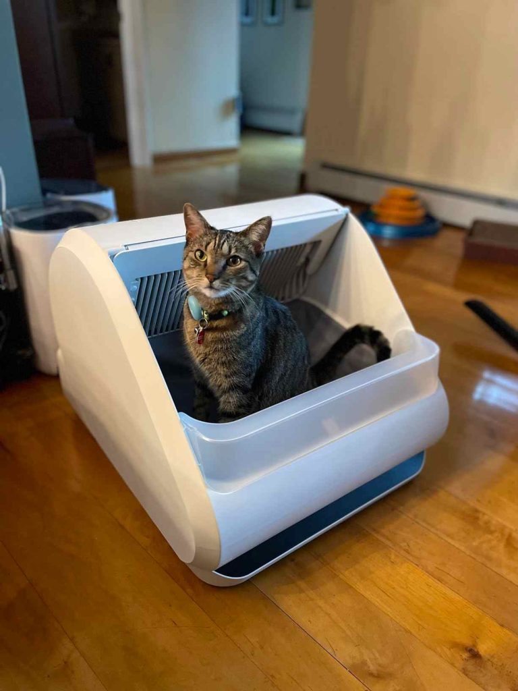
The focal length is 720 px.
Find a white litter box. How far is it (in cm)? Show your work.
Position in the image: (268, 447)
Opposite edges: (50, 278), (412, 477)
Size in the image = √((412 − 50)² + (477 − 278)²) = 413 px
Real size ≈ 56.1 cm
Depth = focal length × real size / size in the image = 720 × 56.1 / 413 = 97.8 cm
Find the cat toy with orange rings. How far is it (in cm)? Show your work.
Position in the image: (399, 216)
Opposite edges: (362, 213), (440, 223)
Size in the image = √((440 − 362)² + (223 − 213)²) = 79 px
Real size ≈ 24.2 cm
Depth = focal length × real size / size in the image = 720 × 24.2 / 79 = 220.6 cm
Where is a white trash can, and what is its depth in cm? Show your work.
Position in the image: (36, 258)
Opposite edges: (35, 365), (54, 200)
Size in the image = √((54 − 35)² + (365 − 200)²) = 166 px
Real size ≈ 29.5 cm
Depth = focal length × real size / size in the image = 720 × 29.5 / 166 = 128.0 cm
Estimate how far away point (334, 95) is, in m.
2.521
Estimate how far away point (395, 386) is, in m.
1.010
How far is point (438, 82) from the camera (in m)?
2.185
